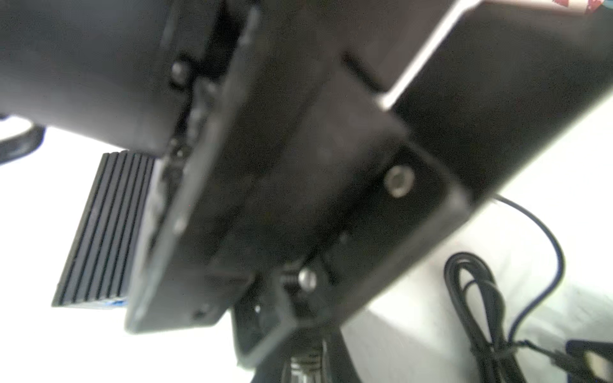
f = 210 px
### Which is nearer in depth, point (93, 214) or point (477, 351)? Return JSON.
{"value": "point (477, 351)"}

### Do you think point (125, 176) or point (384, 328) is closer to the camera? Return JSON.
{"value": "point (384, 328)"}

### Compute the norm of the vector from point (397, 300) to point (96, 225). [centimetres] Return JSON.
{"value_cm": 16.5}

